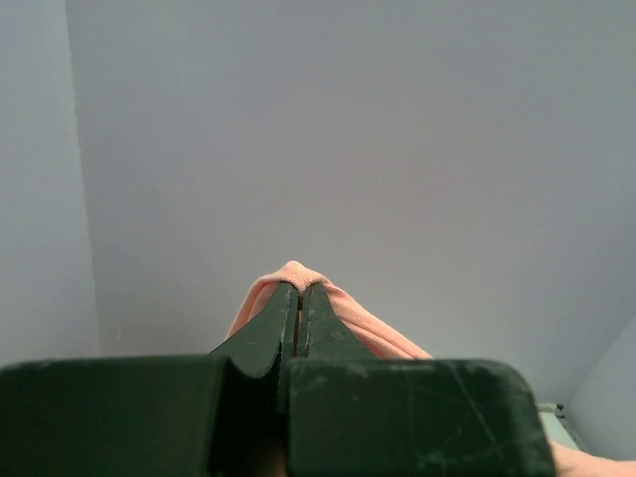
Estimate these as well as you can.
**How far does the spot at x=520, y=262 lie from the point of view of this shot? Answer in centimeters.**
Looks like 79.6 cm.

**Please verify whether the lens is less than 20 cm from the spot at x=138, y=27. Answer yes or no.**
no

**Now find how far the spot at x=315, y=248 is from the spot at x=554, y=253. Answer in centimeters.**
roughly 49.0 cm

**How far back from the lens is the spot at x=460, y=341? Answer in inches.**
I'd estimate 35.3 in.

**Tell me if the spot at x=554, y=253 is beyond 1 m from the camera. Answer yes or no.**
no

